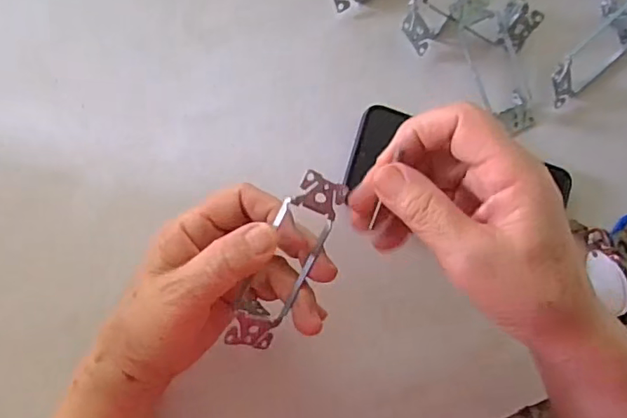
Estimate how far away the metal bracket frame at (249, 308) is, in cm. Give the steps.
Edges: (322, 174), (242, 345)
Real size ≈ 10.8 cm
Size in pixels = √((322 − 242)² + (345 − 174)²) = 189 px
Focal length ≈ 540 px
Depth = focal length × real size / size in pixels = 540 × 10.8 / 189 = 30.9 cm
